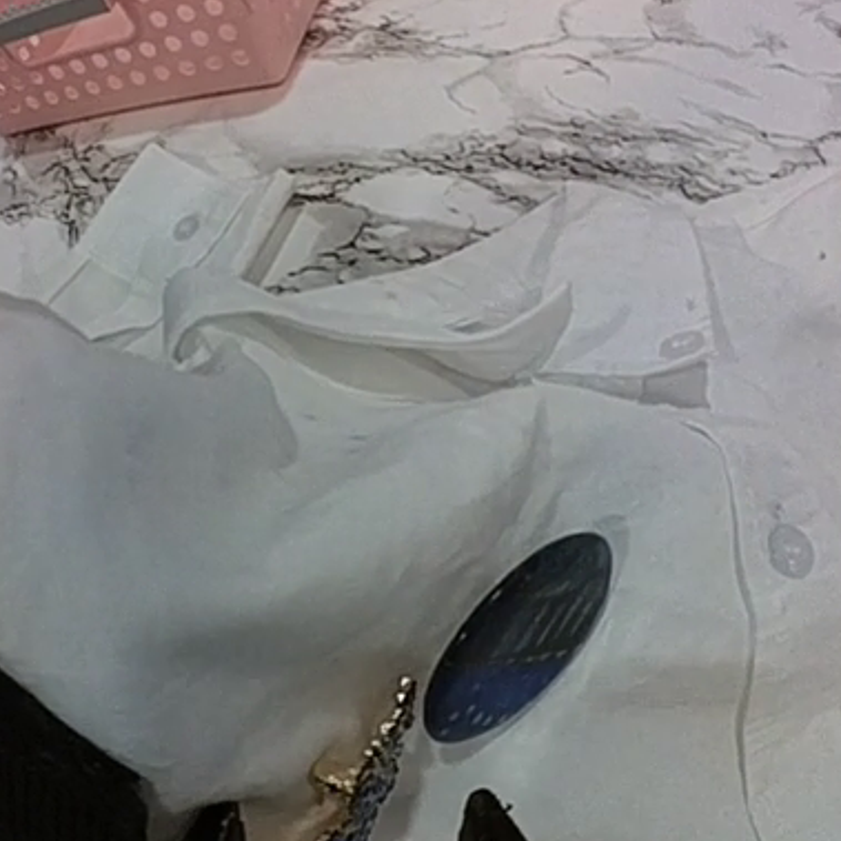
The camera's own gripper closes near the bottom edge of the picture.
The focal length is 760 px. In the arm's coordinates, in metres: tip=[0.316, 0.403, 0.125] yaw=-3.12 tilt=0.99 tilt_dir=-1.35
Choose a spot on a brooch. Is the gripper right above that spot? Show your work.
Brooch: at (365, 788)
Where the gripper would land: (377, 826)
Error right in the image ≈ -0.002 m
Error up in the image ≈ 0.006 m
Image right, in the arm's axes = (cos(yaw), sin(yaw)) = (cos(-3.12), sin(-3.12)) = (-1.000, -0.022)
Image up, in the arm's axes = (-sin(yaw), cos(yaw)) = (0.022, -1.000)
Move = error right × image right + error up × image up = -0.002 × (-1.000, -0.022) + 0.006 × (0.022, -1.000) = (0.002, -0.006) m
Target = tip + move = (0.316, 0.403) + (0.002, -0.006) = (0.318, 0.397) m
Distance to move = √(0.002² + (-0.006)²) = 0.006 m
Lined up (within 0.02 m)? 0.006 < 0.02, so yes
